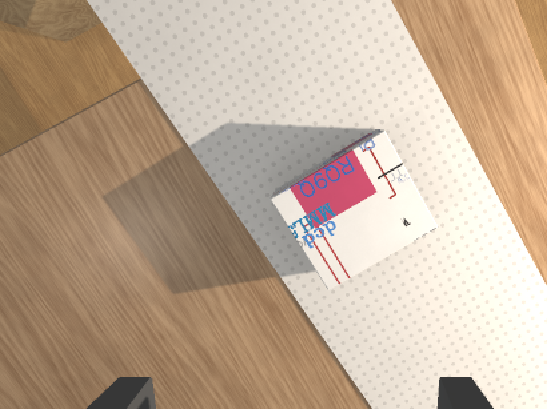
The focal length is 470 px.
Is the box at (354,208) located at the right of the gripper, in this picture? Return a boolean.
True

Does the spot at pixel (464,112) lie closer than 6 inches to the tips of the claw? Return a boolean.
False

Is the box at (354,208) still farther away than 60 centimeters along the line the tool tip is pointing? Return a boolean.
False

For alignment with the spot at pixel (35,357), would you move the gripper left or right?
left

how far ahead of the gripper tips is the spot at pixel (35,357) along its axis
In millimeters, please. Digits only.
303

